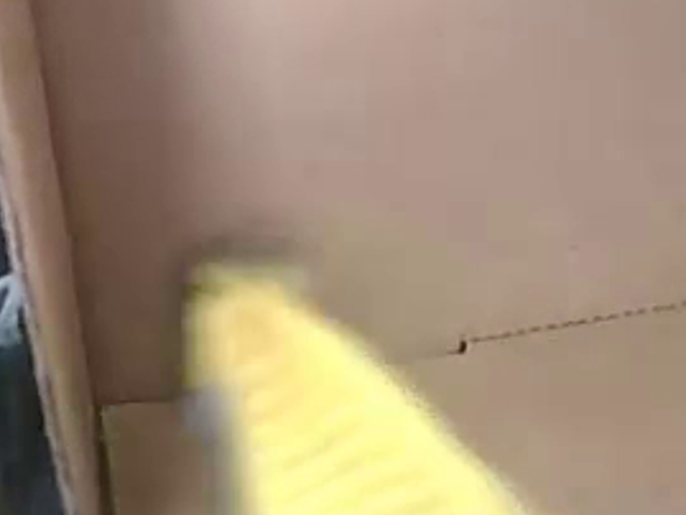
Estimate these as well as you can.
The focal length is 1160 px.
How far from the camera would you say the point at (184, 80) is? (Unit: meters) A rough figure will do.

about 0.14 meters

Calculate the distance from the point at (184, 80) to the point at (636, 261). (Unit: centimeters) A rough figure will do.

about 6 centimeters

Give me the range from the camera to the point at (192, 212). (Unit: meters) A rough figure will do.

about 0.14 meters

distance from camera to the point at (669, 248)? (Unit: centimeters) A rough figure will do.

about 16 centimeters

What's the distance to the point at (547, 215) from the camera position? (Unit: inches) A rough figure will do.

about 6 inches

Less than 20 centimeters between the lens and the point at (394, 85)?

yes

